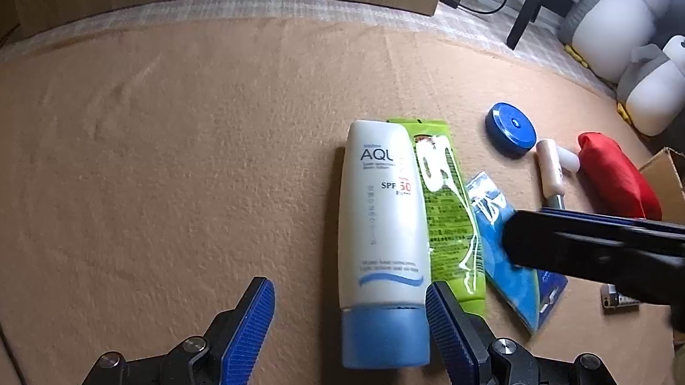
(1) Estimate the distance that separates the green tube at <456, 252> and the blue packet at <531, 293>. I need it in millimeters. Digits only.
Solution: 69
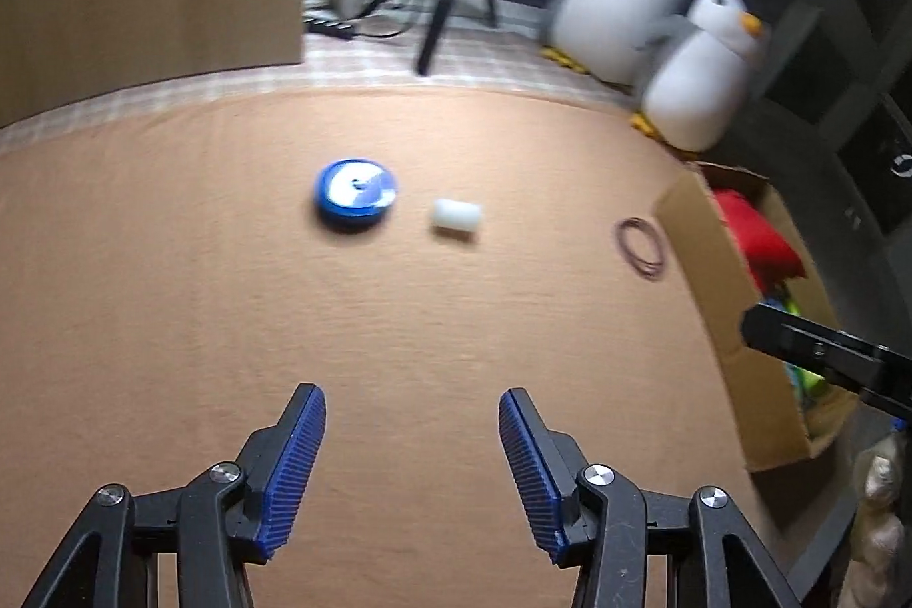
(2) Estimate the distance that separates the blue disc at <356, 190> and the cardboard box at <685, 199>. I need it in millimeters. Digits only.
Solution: 260
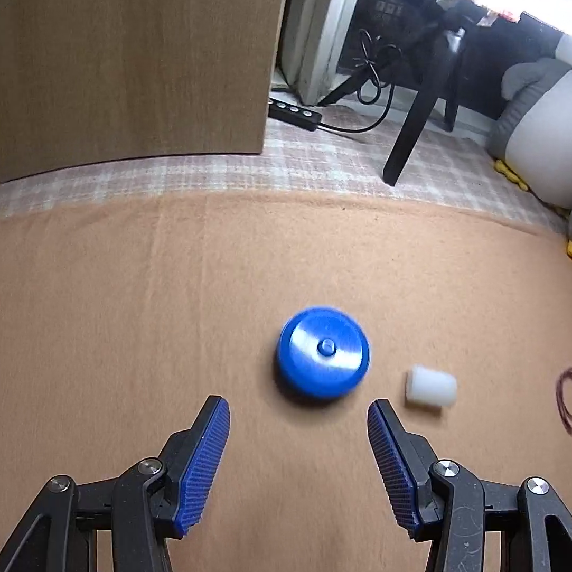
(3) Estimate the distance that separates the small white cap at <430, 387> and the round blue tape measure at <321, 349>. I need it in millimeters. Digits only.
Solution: 67
